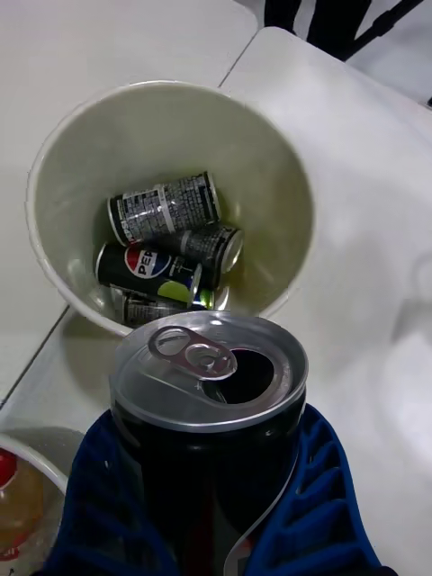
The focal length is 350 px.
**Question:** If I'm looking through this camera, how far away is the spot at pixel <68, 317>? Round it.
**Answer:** Depth: 44 centimeters.

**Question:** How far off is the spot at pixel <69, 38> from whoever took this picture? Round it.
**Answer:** Maybe 55 centimeters.

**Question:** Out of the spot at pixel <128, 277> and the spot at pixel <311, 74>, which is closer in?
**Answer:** The spot at pixel <128, 277> sits closer.

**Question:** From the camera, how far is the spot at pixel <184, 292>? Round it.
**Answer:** Looks like 36 centimeters.

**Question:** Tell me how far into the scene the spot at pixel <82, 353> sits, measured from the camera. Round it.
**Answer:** 43 centimeters, roughly.

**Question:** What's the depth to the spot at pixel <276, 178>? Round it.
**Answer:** About 31 centimeters from the camera.

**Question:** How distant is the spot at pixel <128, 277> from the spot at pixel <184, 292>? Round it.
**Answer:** My estimate is 6 centimeters.

